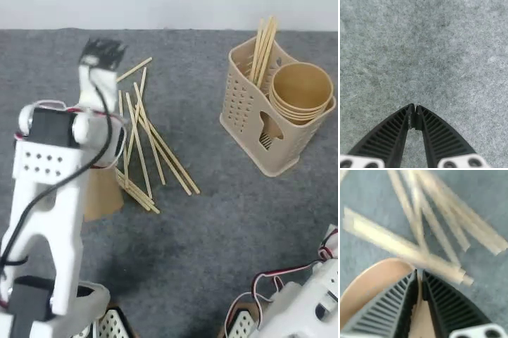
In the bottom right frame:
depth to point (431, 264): 28.0 cm.
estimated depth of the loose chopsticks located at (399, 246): 28.4 cm.
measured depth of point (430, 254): 28.1 cm.
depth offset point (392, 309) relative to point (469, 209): -17.7 cm.
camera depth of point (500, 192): 26.8 cm.
